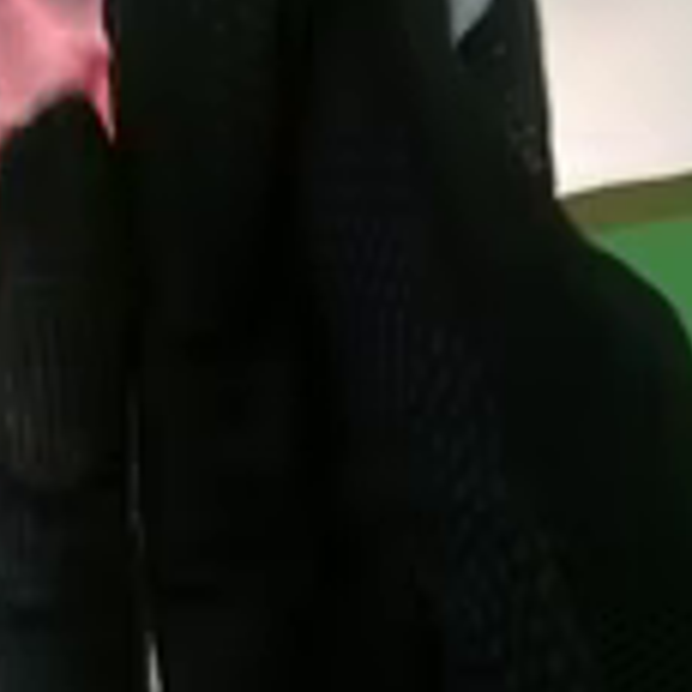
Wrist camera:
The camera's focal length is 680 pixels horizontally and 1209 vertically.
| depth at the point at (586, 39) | 19cm |
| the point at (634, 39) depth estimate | 19cm |
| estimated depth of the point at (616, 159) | 26cm |
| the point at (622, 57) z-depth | 20cm |
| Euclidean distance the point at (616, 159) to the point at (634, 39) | 7cm |
